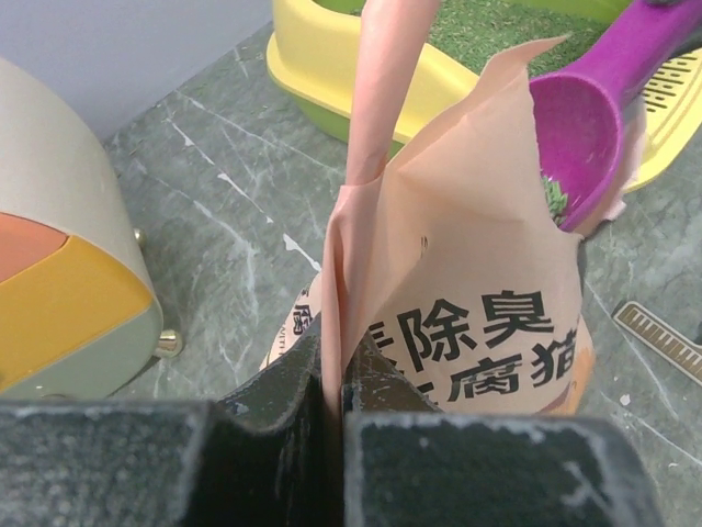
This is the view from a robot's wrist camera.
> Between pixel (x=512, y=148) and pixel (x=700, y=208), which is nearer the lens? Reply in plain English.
In the depth comparison of pixel (x=700, y=208) and pixel (x=512, y=148), the closer one is pixel (x=512, y=148).
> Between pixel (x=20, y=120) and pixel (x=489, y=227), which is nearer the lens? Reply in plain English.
In the depth comparison of pixel (x=489, y=227) and pixel (x=20, y=120), the closer one is pixel (x=489, y=227).
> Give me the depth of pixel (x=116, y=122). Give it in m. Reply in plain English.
The range from the camera to pixel (x=116, y=122) is 0.565 metres.
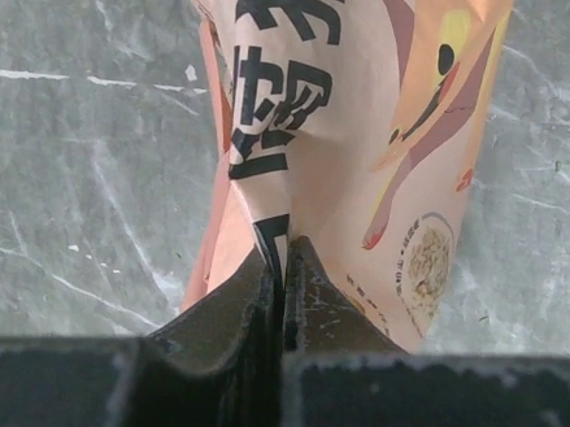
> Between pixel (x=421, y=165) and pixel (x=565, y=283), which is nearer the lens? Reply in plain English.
In the depth comparison of pixel (x=565, y=283) and pixel (x=421, y=165), the closer one is pixel (x=421, y=165).
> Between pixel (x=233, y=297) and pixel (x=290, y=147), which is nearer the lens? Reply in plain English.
In the depth comparison of pixel (x=290, y=147) and pixel (x=233, y=297), the closer one is pixel (x=233, y=297).
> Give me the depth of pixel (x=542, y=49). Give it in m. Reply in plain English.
The range from the camera to pixel (x=542, y=49) is 0.260 metres.
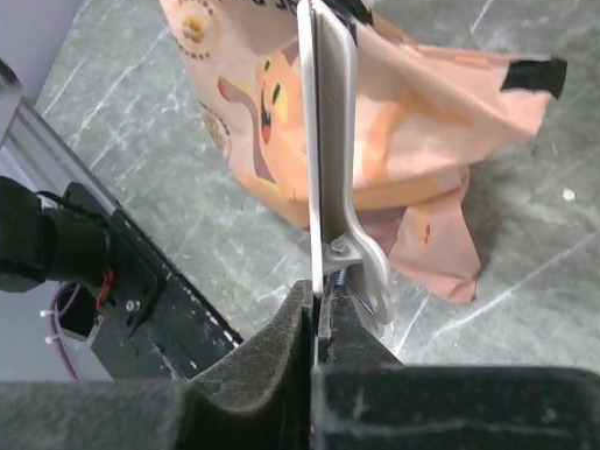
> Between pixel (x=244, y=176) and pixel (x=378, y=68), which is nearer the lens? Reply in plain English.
In the depth comparison of pixel (x=378, y=68) and pixel (x=244, y=176), the closer one is pixel (x=378, y=68).
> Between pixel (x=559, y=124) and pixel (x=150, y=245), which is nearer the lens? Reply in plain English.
In the depth comparison of pixel (x=150, y=245) and pixel (x=559, y=124), the closer one is pixel (x=559, y=124).
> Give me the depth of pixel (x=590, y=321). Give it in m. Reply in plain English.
The range from the camera to pixel (x=590, y=321) is 0.272 metres.
